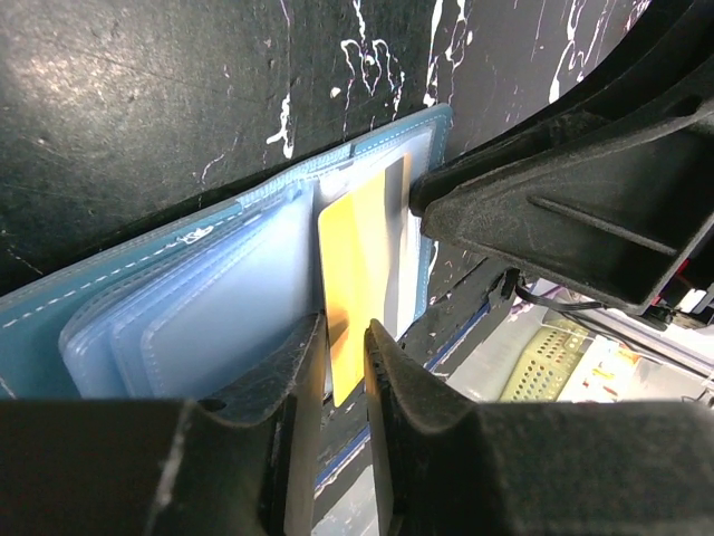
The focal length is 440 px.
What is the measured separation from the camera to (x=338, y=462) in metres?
0.260

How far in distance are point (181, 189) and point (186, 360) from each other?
39 millimetres

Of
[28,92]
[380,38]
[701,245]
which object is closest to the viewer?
[28,92]

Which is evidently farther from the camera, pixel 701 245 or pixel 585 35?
pixel 585 35

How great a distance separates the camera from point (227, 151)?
0.099 metres

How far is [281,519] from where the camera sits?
0.223 ft

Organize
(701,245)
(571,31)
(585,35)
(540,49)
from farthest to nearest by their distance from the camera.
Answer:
(585,35), (571,31), (540,49), (701,245)

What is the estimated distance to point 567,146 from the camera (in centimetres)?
13.4

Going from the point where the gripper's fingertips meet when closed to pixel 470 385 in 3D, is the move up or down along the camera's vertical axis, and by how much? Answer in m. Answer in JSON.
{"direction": "down", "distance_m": 0.109}

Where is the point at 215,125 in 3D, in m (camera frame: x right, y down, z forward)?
(-0.029, -0.031, 0.094)

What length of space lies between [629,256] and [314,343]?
112mm

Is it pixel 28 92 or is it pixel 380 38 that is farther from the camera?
pixel 380 38

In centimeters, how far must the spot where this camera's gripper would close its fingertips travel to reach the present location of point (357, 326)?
1.5

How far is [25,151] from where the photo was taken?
2.71 inches

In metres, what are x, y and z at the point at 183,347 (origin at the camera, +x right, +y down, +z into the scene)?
(-0.038, 0.017, 0.099)

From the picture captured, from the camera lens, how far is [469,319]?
0.353 meters

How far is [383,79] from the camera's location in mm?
130

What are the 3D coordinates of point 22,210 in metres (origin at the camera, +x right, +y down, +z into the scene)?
(-0.055, -0.010, 0.072)

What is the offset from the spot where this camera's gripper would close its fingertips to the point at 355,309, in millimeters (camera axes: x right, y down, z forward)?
(4, -5, 7)

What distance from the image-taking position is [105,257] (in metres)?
0.083

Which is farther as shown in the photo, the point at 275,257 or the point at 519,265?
the point at 519,265

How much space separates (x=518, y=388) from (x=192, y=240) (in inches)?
30.76

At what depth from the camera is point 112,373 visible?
0.084 metres

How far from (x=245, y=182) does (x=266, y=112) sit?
0.017m

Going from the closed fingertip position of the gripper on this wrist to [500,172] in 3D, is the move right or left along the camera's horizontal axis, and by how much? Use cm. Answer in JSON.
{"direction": "right", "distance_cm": 5.0}

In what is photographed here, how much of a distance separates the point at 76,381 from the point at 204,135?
5.4 centimetres

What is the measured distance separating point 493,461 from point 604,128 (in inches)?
5.32
